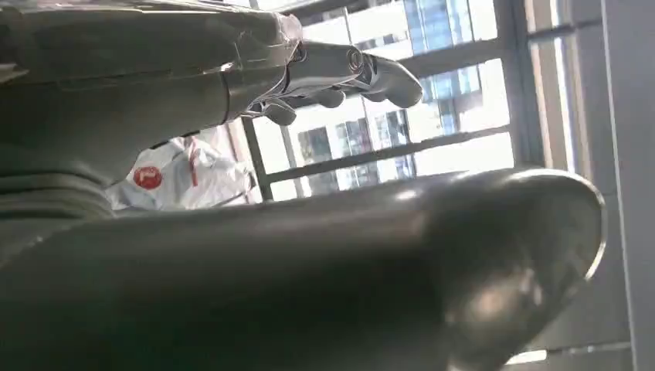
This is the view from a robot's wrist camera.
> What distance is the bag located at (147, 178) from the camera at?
0.22 m
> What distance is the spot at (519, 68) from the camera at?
2.32 m
